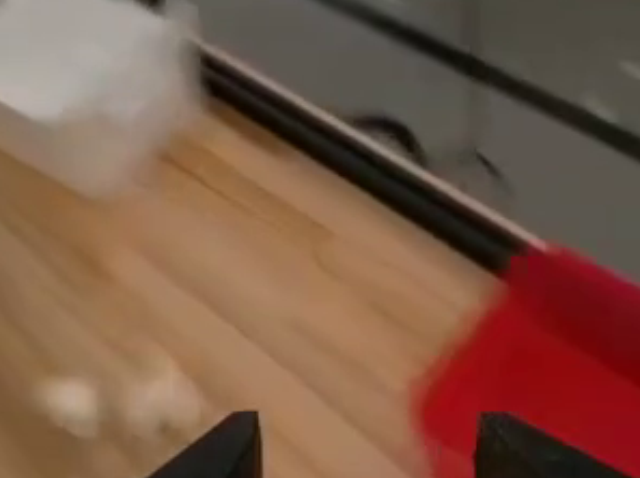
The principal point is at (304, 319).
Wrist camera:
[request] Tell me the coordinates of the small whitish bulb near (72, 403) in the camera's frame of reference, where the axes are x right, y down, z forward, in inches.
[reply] (-5.1, 1.8, 14.9)
